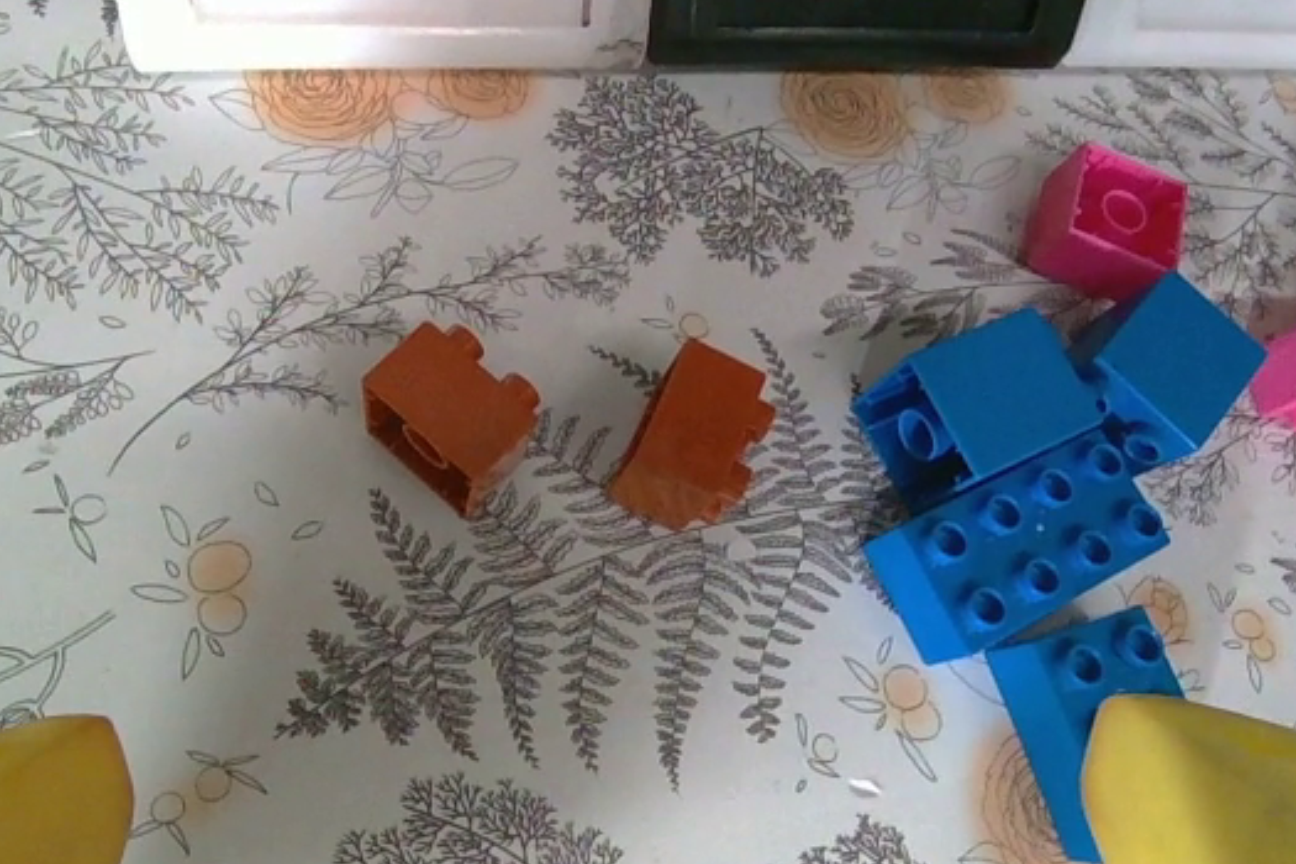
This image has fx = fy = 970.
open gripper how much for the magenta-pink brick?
40 millimeters.
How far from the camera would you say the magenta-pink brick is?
254 millimeters.
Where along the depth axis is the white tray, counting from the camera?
220 millimeters.
